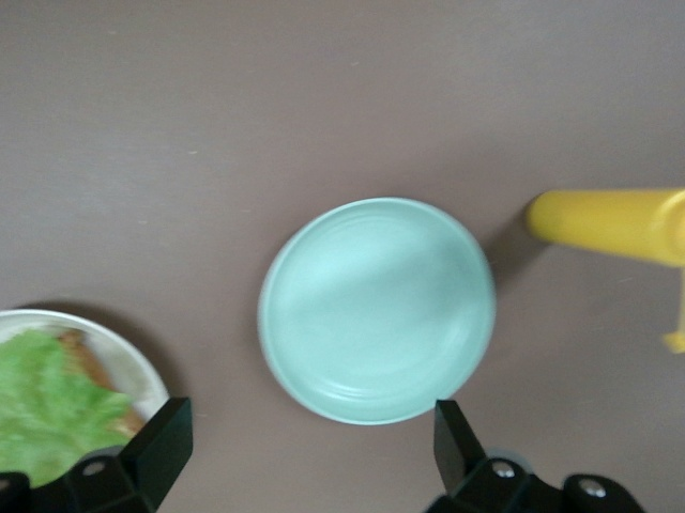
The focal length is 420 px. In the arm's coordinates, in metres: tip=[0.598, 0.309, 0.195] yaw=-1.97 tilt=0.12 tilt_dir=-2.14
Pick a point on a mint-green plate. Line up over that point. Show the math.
Mint-green plate: at (377, 301)
Spot straight below the gripper: (302, 297)
Gap right in the image ≈ 0.066 m
Gap up in the image ≈ -0.007 m
Image right, in the arm's axes = (cos(yaw), sin(yaw)) = (cos(-1.97), sin(-1.97)) = (-0.389, -0.921)
Image up, in the arm's axes = (-sin(yaw), cos(yaw)) = (0.921, -0.389)
Move = gap right * image right + gap up * image up = 0.066 * (-0.389, -0.921) + (-0.007) * (0.921, -0.389) = (-0.032, -0.058) m
New position = tip + move = (0.598, 0.309) + (-0.032, -0.058) = (0.566, 0.251) m
Distance to move = sqrt((-0.032)^2 + (-0.058)^2) = 0.066 m
Lined up before moving (within 0.02 m)? 0.066 >= 0.02, so no
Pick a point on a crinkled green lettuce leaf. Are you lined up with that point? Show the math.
Crinkled green lettuce leaf: at (58, 417)
Spot straight below the gripper: (302, 297)
Gap right in the image ≈ -0.189 m
Gap up in the image ≈ -0.079 m
Image right, in the arm's axes = (cos(yaw), sin(yaw)) = (cos(-1.97), sin(-1.97)) = (-0.389, -0.921)
Image up, in the arm's axes = (-sin(yaw), cos(yaw)) = (0.921, -0.389)
Move = gap right * image right + gap up * image up = -0.189 * (-0.389, -0.921) + (-0.079) * (0.921, -0.389) = (0.001, 0.205) m
New position = tip + move = (0.598, 0.309) + (0.001, 0.205) = (0.599, 0.514) m
Distance to move = sqrt(0.001^2 + 0.205^2) = 0.205 m
Lined up (within 0.02 m)? 0.205 >= 0.02, so no
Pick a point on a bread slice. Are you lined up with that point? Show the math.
Bread slice: at (81, 357)
Spot straight below the gripper: (302, 297)
Gap right in the image ≈ -0.175 m
Gap up in the image ≈ -0.037 m
Image right, in the arm's axes = (cos(yaw), sin(yaw)) = (cos(-1.97), sin(-1.97)) = (-0.389, -0.921)
Image up, in the arm's axes = (-sin(yaw), cos(yaw)) = (0.921, -0.389)
Move = gap right * image right + gap up * image up = -0.175 * (-0.389, -0.921) + (-0.037) * (0.921, -0.389) = (0.034, 0.176) m
New position = tip + move = (0.598, 0.309) + (0.034, 0.176) = (0.632, 0.485) m
Distance to move = sqrt(0.034^2 + 0.176^2) = 0.179 m
Lined up (within 0.02 m)? 0.179 >= 0.02, so no
